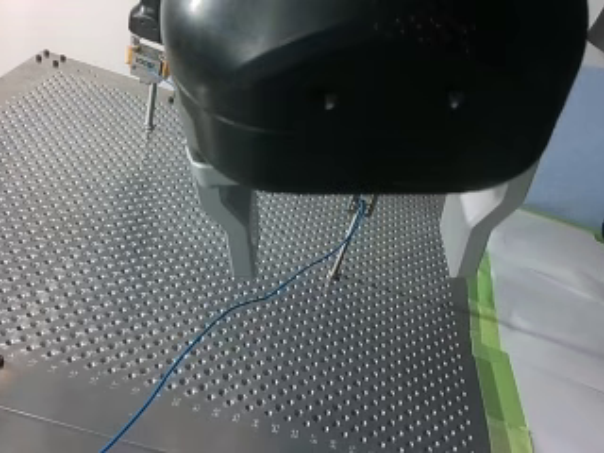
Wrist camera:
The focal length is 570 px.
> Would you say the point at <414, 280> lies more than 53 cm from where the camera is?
Yes
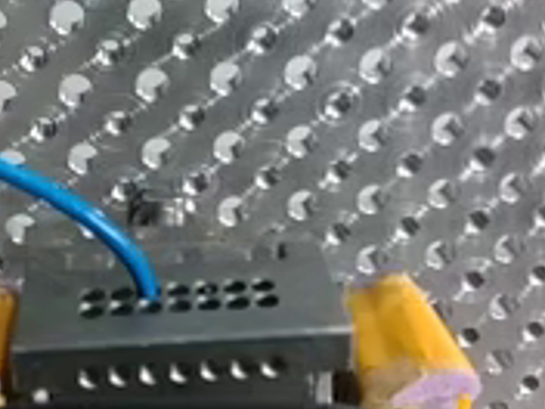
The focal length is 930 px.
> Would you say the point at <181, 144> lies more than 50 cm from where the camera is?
No
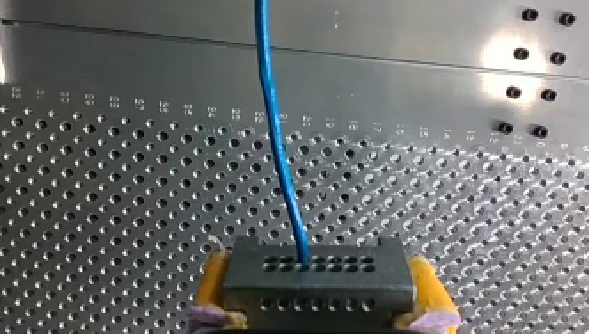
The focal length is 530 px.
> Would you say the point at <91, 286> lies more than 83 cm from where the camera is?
No
